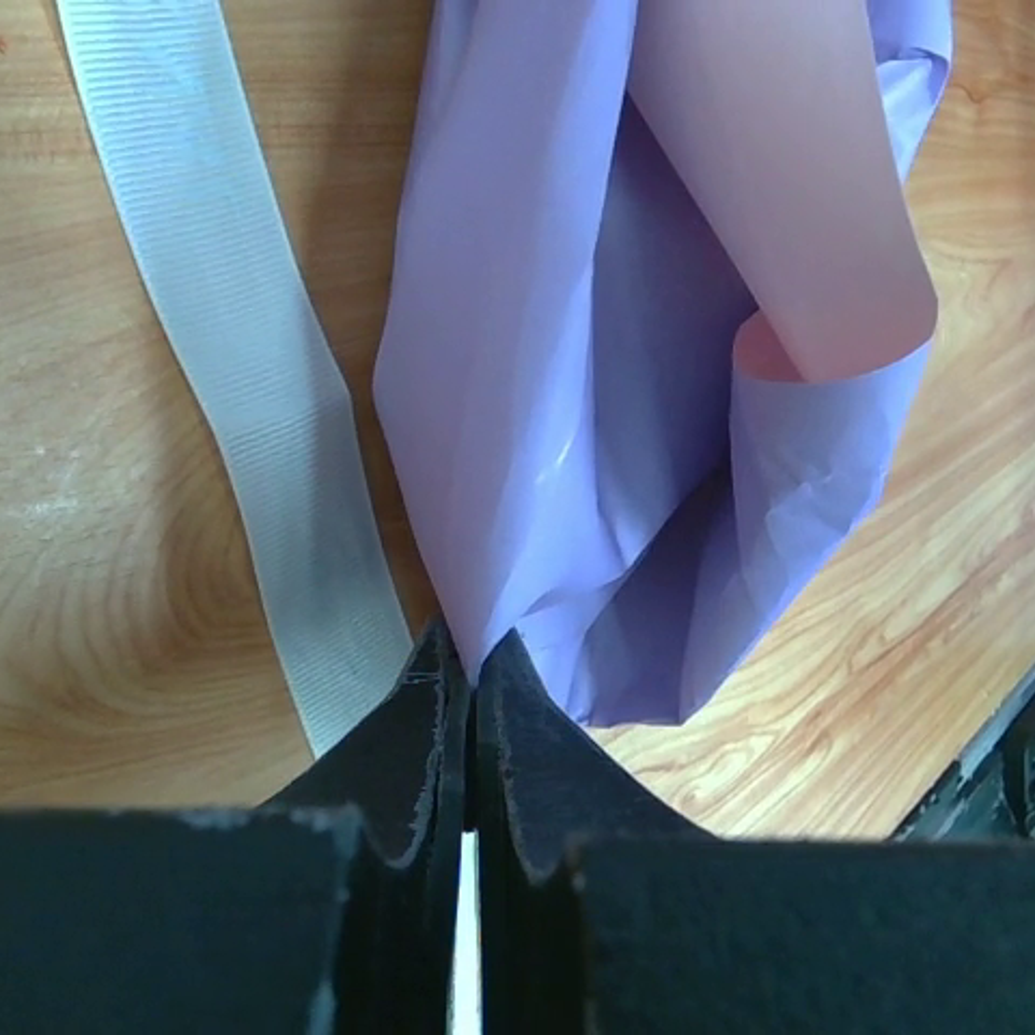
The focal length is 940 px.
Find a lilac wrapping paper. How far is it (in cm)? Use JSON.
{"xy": [641, 410], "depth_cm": 16.3}
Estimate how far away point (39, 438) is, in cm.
11.9
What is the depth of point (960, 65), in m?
0.326
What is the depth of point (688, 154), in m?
0.148
